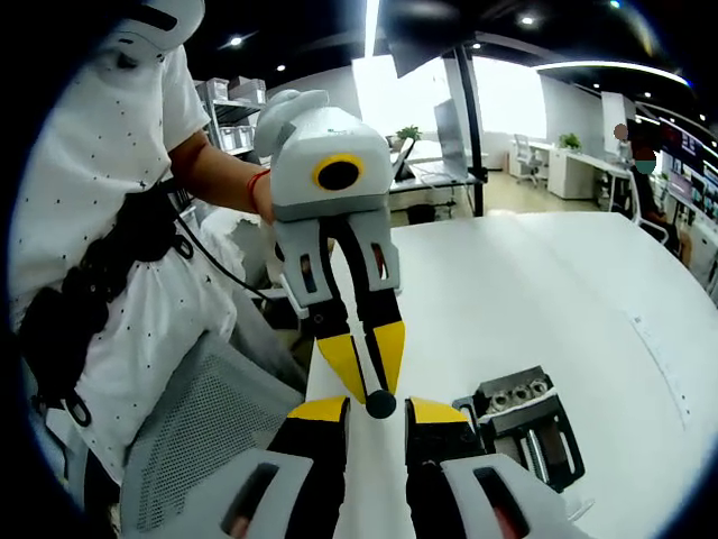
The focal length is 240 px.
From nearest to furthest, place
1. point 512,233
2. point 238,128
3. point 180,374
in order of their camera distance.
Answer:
point 180,374 → point 512,233 → point 238,128

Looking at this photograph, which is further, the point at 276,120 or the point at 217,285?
the point at 217,285

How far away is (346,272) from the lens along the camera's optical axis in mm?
512

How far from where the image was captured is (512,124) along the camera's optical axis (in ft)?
10.130

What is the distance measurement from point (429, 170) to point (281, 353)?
0.724 metres

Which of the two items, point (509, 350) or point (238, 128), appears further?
point (238, 128)

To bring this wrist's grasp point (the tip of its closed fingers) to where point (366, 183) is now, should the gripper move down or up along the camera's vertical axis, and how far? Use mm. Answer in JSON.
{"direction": "up", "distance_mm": 119}

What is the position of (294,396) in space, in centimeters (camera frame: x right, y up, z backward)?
(-10.4, -15.4, -28.7)

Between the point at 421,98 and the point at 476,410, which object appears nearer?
the point at 476,410

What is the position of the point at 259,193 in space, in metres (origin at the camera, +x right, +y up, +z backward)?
(-0.103, 0.084, -0.192)

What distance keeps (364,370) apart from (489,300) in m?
0.238

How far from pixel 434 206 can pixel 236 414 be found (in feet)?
6.837

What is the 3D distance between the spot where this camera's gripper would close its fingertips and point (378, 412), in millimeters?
15

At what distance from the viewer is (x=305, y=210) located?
0.140m

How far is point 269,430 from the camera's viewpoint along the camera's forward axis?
23.9cm

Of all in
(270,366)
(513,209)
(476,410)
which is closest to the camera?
(476,410)

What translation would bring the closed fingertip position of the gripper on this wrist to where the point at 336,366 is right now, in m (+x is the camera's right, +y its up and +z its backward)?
(-0.024, 0.013, -0.008)

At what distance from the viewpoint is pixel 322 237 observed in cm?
15.8

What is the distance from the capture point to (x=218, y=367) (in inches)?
8.64

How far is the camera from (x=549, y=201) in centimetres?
245.2

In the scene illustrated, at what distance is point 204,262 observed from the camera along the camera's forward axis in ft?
0.833

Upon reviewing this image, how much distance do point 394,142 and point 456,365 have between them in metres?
3.153

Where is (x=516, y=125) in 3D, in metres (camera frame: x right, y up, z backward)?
(2.739, 2.985, -3.079)

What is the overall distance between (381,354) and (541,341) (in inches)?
11.25

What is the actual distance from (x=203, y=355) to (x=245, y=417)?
0.290 feet

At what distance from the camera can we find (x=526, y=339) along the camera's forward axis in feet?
0.951

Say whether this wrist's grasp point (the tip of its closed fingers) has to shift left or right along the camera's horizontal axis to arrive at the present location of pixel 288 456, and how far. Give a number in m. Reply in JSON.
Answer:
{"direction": "left", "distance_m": 0.029}
